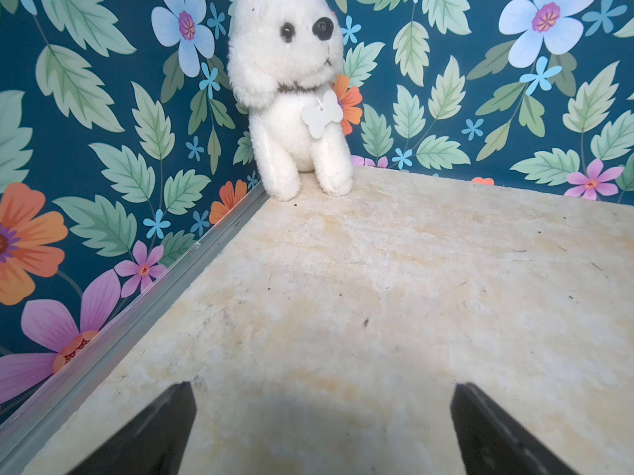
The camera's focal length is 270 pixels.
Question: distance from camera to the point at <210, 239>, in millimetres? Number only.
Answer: 362

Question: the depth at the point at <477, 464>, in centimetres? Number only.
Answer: 7.8

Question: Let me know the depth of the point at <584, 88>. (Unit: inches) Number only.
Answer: 12.5

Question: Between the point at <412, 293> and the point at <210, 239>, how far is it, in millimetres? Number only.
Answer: 256

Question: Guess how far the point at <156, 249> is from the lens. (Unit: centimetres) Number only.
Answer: 32.7

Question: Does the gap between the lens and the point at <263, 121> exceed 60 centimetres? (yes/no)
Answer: no

